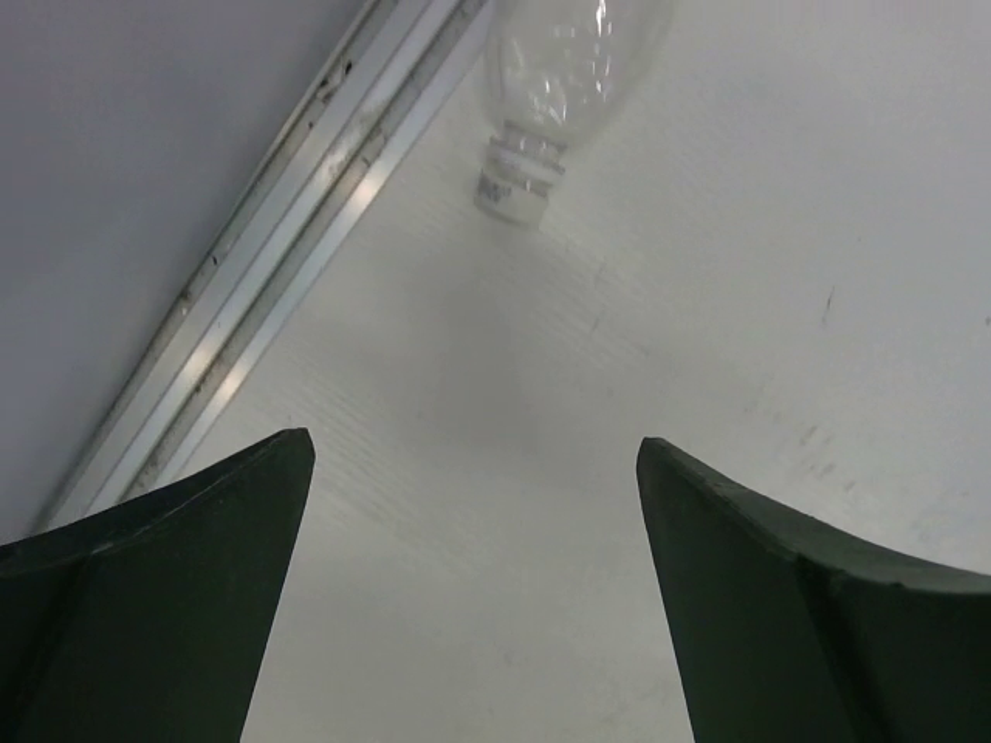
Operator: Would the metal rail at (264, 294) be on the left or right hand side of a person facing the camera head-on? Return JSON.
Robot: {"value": "right"}
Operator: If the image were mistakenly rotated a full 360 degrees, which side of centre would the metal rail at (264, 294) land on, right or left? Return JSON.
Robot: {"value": "left"}
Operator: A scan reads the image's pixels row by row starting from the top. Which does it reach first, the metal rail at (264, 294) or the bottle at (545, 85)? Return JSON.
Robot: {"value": "the bottle"}
